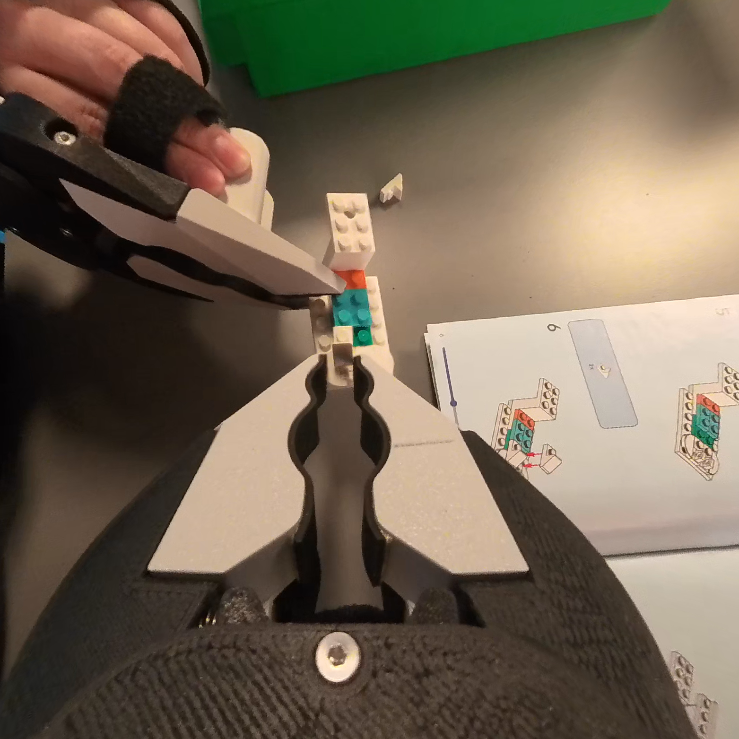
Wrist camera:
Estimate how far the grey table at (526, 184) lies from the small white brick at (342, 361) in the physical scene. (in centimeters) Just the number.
16.9
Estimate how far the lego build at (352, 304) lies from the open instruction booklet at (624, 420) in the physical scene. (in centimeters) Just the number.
13.4
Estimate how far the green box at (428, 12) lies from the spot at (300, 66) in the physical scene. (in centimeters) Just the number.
7.5
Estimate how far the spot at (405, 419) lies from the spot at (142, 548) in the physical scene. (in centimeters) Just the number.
6.5
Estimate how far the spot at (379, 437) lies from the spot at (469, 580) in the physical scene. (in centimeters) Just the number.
4.2
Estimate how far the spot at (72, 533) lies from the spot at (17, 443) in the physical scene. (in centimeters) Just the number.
5.6
